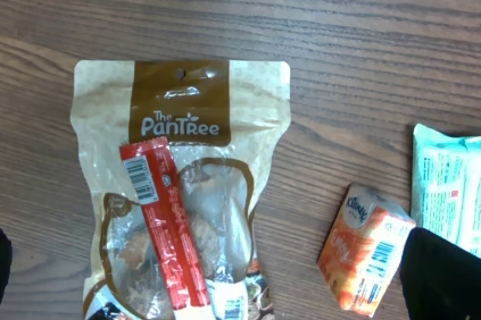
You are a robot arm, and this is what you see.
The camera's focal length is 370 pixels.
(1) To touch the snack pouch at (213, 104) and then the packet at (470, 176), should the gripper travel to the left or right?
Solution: right
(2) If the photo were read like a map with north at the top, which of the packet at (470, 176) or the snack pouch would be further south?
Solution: the packet
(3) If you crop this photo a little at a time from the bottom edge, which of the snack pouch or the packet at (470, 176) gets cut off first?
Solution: the packet
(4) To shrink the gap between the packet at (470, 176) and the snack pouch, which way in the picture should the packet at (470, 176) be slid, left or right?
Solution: left
